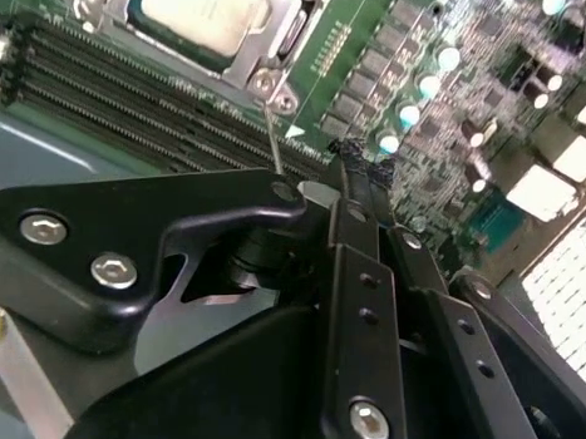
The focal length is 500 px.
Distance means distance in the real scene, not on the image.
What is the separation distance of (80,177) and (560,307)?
0.642 feet

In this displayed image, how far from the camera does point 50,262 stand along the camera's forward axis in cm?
6.9

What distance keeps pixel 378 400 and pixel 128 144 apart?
0.182 meters

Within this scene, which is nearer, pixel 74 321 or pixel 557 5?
pixel 74 321

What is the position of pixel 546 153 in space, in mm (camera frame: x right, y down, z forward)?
(100, -26, 191)

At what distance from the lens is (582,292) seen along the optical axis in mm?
171

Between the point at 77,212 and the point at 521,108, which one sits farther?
the point at 521,108

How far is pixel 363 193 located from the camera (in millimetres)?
135

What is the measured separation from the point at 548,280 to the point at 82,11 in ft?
0.671

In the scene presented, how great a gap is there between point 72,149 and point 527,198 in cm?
19.0

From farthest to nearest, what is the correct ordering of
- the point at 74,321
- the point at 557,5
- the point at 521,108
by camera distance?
the point at 521,108 → the point at 557,5 → the point at 74,321

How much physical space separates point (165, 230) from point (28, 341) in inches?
1.03

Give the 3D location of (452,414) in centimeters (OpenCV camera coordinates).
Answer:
(2.5, 3.0, 7.6)

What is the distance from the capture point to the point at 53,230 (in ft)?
0.244

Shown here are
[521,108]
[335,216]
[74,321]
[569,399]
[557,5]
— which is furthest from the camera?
[521,108]

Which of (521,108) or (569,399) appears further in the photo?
(521,108)

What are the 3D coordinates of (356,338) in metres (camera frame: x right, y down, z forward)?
(0.010, 0.018, 0.075)

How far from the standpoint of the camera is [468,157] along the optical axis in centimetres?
21.4

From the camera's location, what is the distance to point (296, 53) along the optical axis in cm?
19.0

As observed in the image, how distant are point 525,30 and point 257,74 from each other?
0.104m

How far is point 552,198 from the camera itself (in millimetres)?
189

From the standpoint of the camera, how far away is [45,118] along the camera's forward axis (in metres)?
0.214

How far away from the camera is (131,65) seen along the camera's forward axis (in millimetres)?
200
